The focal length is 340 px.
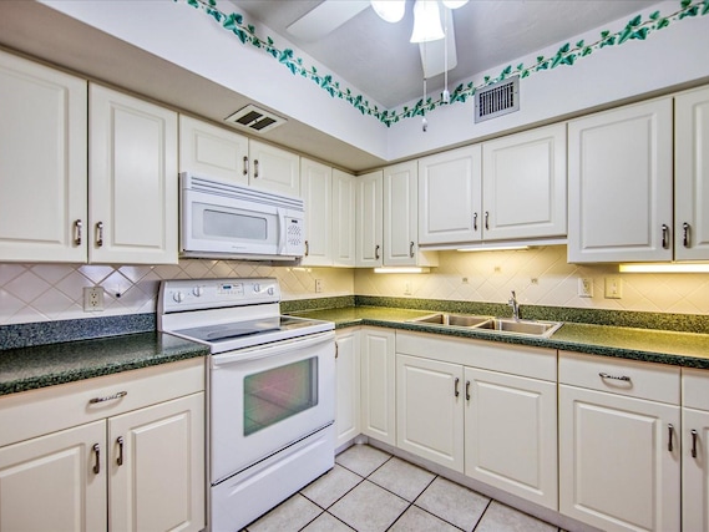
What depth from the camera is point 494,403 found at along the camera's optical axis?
5.83 feet

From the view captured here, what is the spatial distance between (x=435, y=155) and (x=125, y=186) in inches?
72.4

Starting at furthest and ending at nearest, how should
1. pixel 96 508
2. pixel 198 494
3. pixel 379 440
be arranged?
pixel 379 440
pixel 198 494
pixel 96 508

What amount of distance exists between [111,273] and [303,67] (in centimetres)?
155

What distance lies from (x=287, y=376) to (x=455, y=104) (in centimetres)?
197

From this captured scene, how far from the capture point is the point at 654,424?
4.42 ft

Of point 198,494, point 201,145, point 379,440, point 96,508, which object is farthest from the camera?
point 379,440

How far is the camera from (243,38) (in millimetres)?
1654

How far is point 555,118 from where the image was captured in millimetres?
1824

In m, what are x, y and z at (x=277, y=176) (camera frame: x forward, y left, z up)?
(2.24, 0.50, 0.59)

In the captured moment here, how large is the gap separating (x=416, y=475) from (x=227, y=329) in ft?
4.70

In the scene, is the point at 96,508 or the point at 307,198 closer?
the point at 96,508

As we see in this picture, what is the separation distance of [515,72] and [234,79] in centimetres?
158

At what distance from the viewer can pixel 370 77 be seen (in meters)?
2.23

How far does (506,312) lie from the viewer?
2295 mm

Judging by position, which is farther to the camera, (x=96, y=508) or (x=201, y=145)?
(x=201, y=145)

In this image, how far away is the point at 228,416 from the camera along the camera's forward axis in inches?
62.9

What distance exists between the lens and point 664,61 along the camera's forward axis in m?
1.49

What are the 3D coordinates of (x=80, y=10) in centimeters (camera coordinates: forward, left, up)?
(119, 93, 87)

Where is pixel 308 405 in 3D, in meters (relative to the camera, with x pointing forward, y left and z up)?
(1.98, 0.26, -0.81)

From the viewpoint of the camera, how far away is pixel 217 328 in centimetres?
199

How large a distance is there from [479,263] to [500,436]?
116 centimetres

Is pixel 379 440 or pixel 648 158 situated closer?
pixel 648 158
